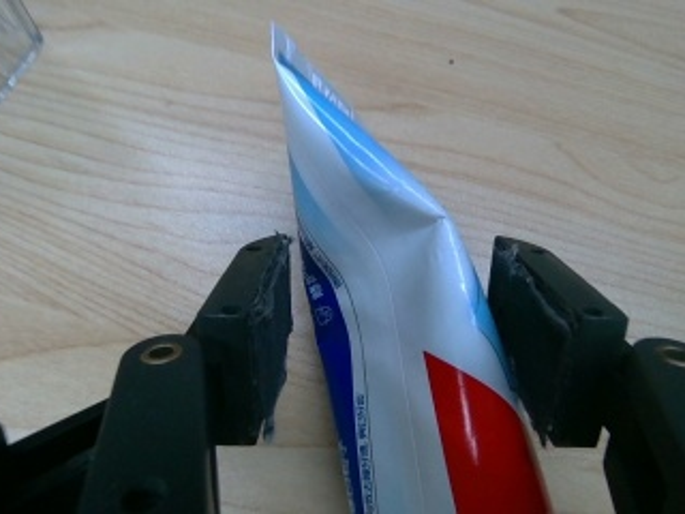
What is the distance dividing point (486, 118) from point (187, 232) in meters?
0.101

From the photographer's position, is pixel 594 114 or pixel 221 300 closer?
pixel 221 300

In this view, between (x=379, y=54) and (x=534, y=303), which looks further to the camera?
(x=379, y=54)

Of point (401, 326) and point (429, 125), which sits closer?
point (401, 326)

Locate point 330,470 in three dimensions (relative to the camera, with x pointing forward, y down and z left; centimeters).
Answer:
(11.2, 5.1, 0.3)

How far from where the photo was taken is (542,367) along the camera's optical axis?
0.249 feet

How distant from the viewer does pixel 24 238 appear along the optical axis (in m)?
0.130

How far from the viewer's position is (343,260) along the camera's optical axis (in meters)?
0.101

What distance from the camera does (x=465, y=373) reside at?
0.267 ft

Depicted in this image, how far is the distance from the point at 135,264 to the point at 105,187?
2.7 centimetres

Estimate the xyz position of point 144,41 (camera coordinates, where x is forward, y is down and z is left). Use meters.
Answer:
(0.158, -0.073, 0.067)

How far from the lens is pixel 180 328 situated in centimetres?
12.3

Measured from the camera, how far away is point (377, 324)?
9.5cm

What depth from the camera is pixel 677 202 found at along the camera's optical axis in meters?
0.144

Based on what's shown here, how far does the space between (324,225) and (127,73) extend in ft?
0.347

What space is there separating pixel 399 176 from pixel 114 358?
0.088 m

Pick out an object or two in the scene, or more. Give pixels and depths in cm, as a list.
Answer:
- toothpaste tube (382, 311): 9.5 cm

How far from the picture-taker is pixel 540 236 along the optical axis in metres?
0.137
